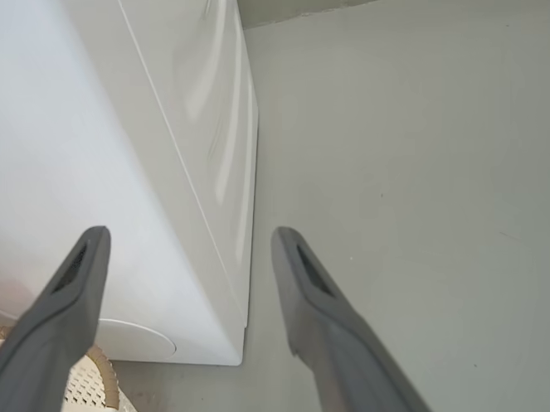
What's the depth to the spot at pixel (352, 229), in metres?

Approximately 0.538 metres.

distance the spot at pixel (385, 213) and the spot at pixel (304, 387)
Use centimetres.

Roughly 23.1 centimetres.

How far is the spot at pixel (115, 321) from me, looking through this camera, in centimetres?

I'd say 35.4 centimetres.

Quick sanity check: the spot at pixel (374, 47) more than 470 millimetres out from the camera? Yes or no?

yes

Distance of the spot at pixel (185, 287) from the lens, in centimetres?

It's roughly 29.8 centimetres from the lens.

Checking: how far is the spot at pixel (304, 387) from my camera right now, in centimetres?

Somewhere near 42.9 centimetres.

